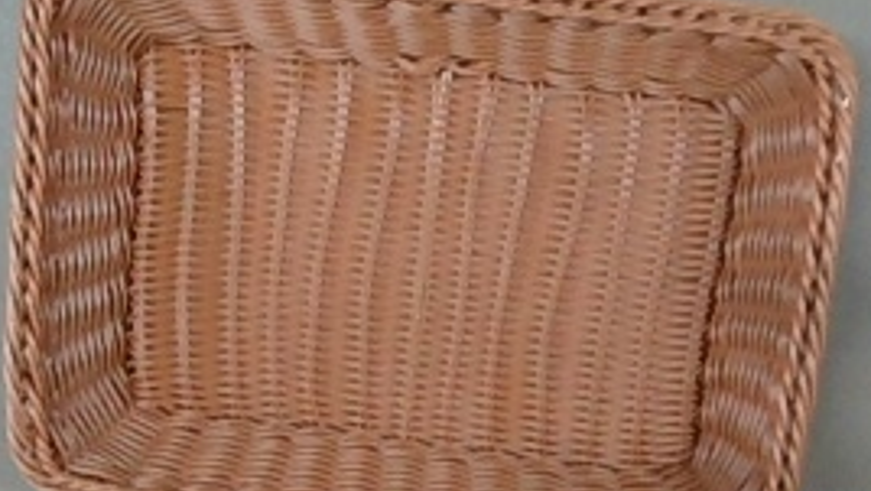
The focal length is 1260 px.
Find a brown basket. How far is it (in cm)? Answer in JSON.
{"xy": [427, 255], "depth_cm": 58.6}
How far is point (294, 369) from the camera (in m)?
0.599
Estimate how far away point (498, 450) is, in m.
0.603
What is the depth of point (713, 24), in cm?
50.3
